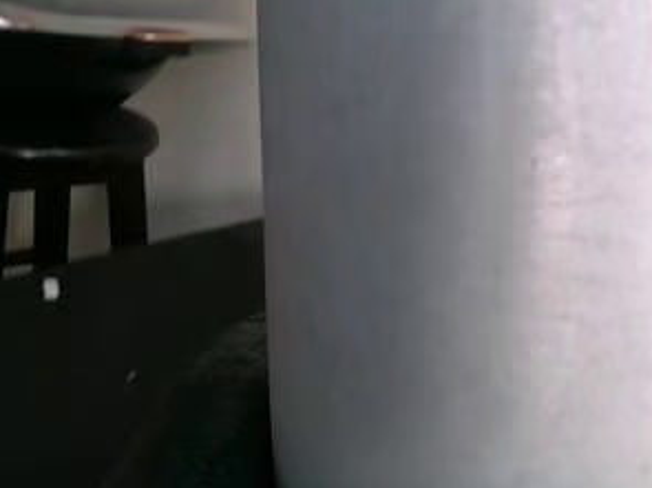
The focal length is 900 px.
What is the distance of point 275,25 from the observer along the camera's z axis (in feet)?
0.202

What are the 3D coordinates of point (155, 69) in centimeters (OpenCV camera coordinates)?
(-15.2, -15.8, 81.8)

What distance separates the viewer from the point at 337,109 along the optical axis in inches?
2.29

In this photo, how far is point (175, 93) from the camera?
88.2 cm

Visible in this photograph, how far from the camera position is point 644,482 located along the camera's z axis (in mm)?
59

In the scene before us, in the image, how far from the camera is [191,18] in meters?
0.819

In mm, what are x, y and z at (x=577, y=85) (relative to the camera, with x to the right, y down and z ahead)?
(16, -10, 55)

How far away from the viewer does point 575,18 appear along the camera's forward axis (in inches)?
2.15

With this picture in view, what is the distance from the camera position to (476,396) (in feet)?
0.187

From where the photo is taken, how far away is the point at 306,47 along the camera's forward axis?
0.059m

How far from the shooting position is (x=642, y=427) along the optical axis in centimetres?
5.9

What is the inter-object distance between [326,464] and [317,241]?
16 mm

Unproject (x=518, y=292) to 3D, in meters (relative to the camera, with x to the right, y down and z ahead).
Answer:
(0.012, 0.003, 0.056)

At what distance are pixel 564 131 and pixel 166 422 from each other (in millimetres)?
37
